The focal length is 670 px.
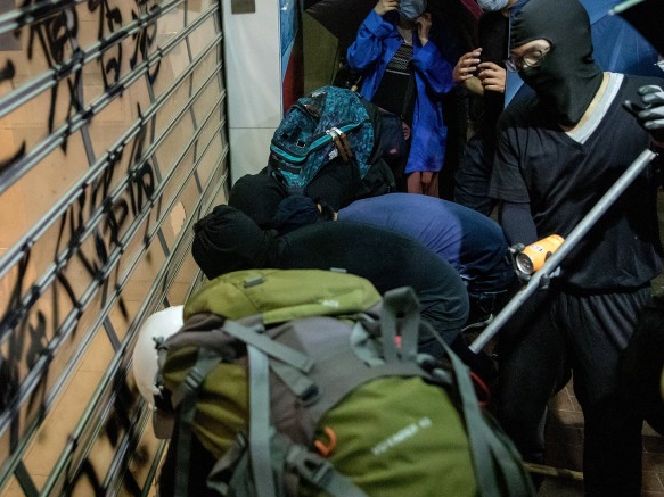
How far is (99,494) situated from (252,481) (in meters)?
1.39

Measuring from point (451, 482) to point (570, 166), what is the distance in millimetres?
1782

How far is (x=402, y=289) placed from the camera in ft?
5.52

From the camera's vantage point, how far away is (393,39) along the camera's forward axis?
184 inches

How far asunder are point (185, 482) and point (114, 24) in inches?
76.2

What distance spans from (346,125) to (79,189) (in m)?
1.92

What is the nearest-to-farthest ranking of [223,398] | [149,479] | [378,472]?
[378,472]
[223,398]
[149,479]

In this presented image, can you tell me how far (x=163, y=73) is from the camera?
3497 mm

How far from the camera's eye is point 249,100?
4.79 m

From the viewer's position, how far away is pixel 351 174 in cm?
391

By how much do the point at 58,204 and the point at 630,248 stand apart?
226cm

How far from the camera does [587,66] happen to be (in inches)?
111

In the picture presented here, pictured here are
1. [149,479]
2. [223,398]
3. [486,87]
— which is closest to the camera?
[223,398]

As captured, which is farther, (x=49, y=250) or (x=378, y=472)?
(x=49, y=250)

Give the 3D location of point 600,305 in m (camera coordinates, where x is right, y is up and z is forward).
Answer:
(1.14, -0.24, 2.82)

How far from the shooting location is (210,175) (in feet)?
14.9

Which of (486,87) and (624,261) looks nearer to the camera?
(624,261)

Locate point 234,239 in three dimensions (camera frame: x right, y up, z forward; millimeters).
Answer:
(-383, 36, 2604)

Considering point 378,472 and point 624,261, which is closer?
point 378,472

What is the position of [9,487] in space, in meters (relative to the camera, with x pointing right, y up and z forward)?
(-1.01, -0.75, 2.09)

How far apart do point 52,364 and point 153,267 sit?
44.4 inches

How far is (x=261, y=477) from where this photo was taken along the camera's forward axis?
1484 mm

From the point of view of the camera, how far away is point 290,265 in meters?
2.65
